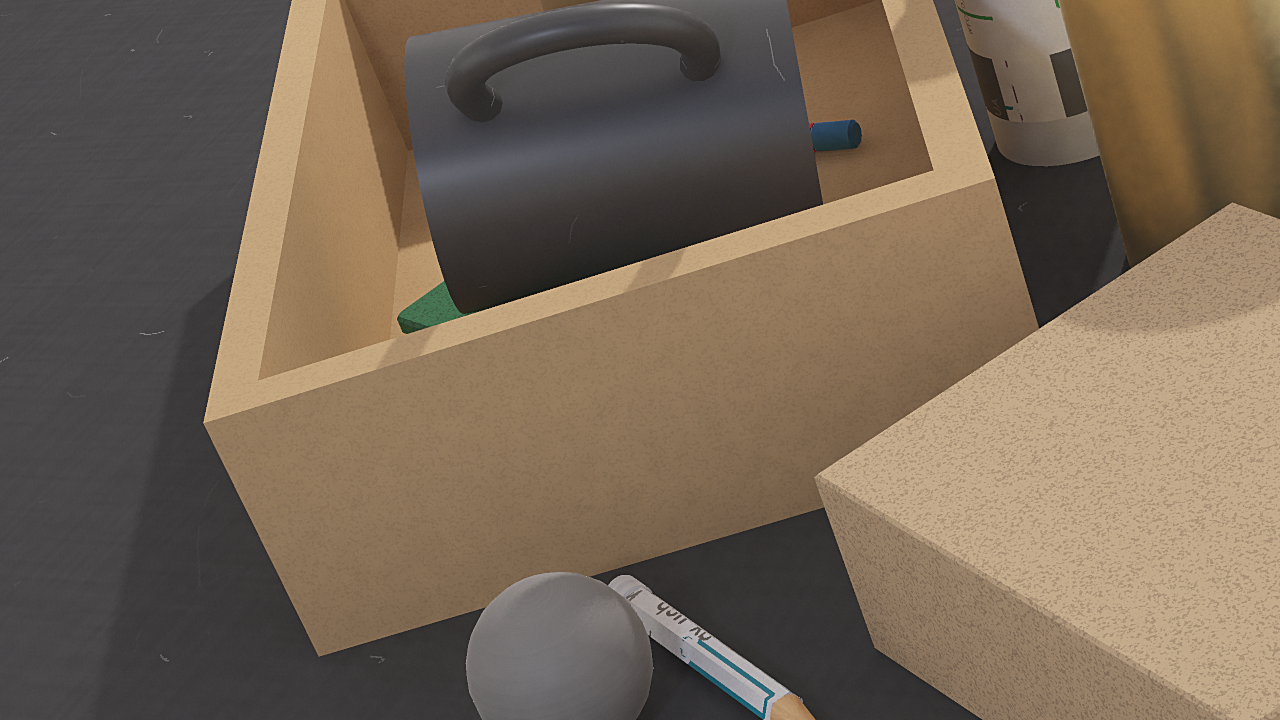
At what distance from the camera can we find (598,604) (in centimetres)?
58.3

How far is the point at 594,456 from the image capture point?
642 mm

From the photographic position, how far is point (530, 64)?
0.667 metres

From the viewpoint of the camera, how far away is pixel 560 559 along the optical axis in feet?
2.157

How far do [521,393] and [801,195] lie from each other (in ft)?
0.302

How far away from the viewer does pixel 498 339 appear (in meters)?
0.625

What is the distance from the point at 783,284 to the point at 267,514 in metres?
0.142

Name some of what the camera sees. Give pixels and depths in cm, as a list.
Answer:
- mug [603, 138]: 65.9 cm

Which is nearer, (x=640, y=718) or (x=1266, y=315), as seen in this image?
(x=1266, y=315)

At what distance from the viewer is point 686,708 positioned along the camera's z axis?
0.602 m

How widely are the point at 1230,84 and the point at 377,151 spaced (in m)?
0.327

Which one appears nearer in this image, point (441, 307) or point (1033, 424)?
point (1033, 424)

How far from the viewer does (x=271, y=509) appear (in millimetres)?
647

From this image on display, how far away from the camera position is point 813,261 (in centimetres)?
61.7

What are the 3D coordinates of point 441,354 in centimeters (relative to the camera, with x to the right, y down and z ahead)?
(-4.8, -0.1, 62.6)

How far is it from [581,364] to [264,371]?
0.273 feet

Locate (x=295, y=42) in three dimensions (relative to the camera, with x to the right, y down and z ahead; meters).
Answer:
(-0.110, -0.102, 0.833)

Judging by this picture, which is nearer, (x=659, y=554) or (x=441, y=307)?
(x=659, y=554)
